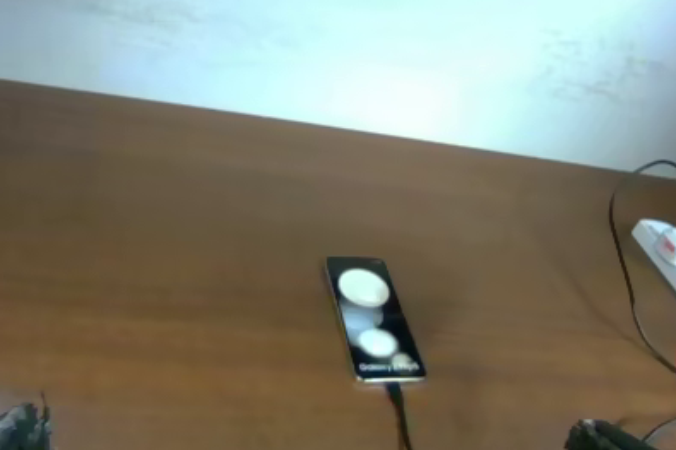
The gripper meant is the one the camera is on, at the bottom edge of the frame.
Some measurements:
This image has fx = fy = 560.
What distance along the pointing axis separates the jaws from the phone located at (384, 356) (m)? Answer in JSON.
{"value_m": 0.362}
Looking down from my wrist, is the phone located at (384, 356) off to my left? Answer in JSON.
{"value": false}
